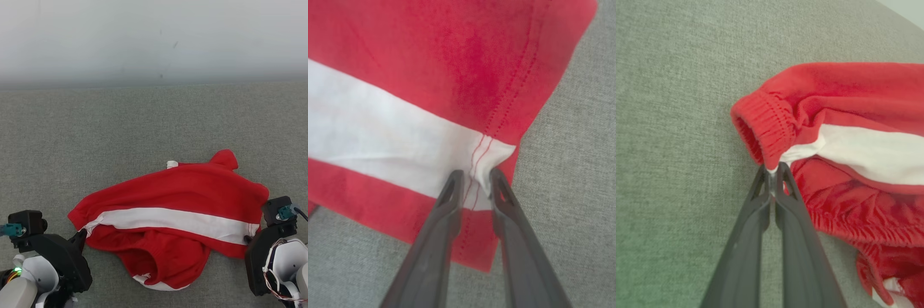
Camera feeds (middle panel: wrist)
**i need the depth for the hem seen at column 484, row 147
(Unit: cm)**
10.2 centimeters

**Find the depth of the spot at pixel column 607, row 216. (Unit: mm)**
97 millimeters

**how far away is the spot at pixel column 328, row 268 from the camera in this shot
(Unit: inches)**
4.2 inches

